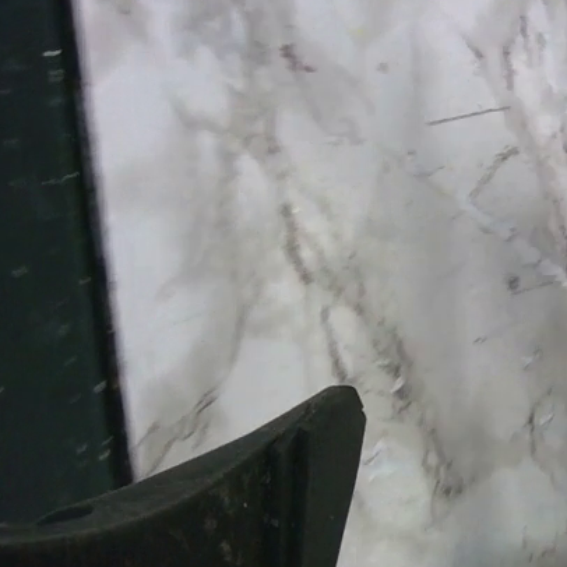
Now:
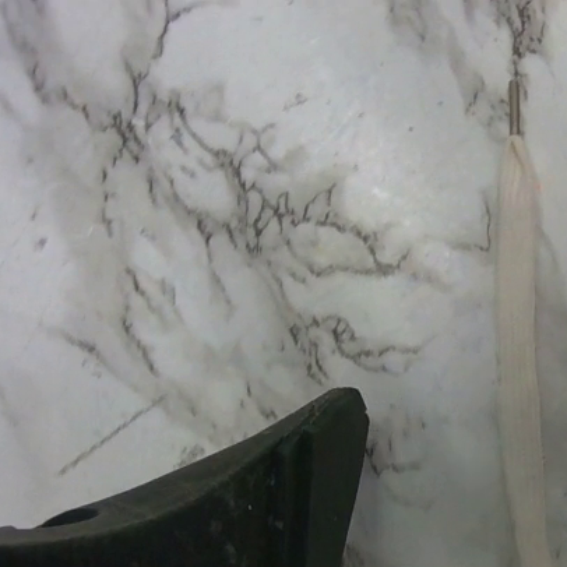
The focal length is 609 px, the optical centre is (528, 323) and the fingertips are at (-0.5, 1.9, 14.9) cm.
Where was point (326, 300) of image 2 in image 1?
out of view
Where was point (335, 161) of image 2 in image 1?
out of view
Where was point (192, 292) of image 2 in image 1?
[555, 49]
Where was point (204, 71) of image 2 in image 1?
out of view
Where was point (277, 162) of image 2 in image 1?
out of view
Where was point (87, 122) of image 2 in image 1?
out of view
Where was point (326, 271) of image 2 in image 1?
out of view
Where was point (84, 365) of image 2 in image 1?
[471, 64]
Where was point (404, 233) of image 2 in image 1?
out of view
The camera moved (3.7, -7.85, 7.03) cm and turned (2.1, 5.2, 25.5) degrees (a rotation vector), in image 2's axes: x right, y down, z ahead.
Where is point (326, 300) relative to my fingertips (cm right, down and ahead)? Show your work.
Match in image 1: out of view, so can't triangulate
Depth ≈ 16.9 cm
Right of the camera = (x − centre x) × depth ÷ focal length = (326 − 528) × 16.9 ÷ 609 = -5.6 cm
Down from the camera = (y − centre y) × depth ÷ focal length = (300 − 323) × 16.9 ÷ 609 = -0.6 cm
Offset = (right, down, depth) − fingertips = (-5.6, -0.6, 16.9) − (-0.5, 1.9, 14.9) = (-5.1, -2.5, 2.0) cm
Would closing now pinch that exact spot? no
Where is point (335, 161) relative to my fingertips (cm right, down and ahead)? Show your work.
Match in image 1: out of view, so can't triangulate
Depth ≈ 17.3 cm
Right of the camera = (x − centre x) × depth ÷ focal length = (335 − 528) × 17.3 ÷ 609 = -5.5 cm
Down from the camera = (y − centre y) × depth ÷ focal length = (161 − 323) × 17.3 ÷ 609 = -4.6 cm
Offset = (right, down, depth) − fingertips = (-5.5, -4.6, 17.3) − (-0.5, 1.9, 14.9) = (-5.0, -6.5, 2.4) cm
Would closing now pinch that exact spot? no
